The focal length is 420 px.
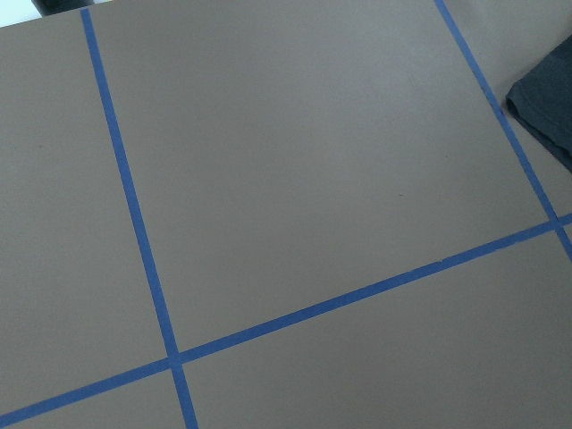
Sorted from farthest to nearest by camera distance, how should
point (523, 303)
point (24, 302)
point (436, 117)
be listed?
point (436, 117) > point (523, 303) > point (24, 302)

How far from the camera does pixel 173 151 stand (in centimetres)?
42.9

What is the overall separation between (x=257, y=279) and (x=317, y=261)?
6.1 cm

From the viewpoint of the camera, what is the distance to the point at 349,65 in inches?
18.38

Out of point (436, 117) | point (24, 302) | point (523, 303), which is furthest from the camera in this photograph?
point (436, 117)

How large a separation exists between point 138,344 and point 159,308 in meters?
0.036

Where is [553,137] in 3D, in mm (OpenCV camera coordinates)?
(292, -87, 453)

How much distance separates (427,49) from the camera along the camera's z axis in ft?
1.569

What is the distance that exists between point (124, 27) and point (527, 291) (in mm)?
511

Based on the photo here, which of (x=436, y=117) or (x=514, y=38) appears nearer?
(x=436, y=117)

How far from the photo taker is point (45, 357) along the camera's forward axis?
371mm

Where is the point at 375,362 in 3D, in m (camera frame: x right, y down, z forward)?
(0.083, 0.135, 0.386)

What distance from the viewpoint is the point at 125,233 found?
40.4 cm

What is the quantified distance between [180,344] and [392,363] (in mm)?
197

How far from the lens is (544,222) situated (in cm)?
43.0

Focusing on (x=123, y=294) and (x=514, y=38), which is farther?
(x=514, y=38)

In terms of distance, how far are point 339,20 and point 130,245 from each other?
342 millimetres

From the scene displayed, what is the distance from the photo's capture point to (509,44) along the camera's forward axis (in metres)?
0.487

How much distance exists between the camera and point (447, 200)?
0.430 m

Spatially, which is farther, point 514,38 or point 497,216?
point 514,38

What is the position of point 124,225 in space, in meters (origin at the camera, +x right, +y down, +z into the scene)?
(-0.158, 0.009, 0.406)

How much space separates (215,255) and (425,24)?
360mm

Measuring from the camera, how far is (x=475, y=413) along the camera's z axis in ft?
1.242
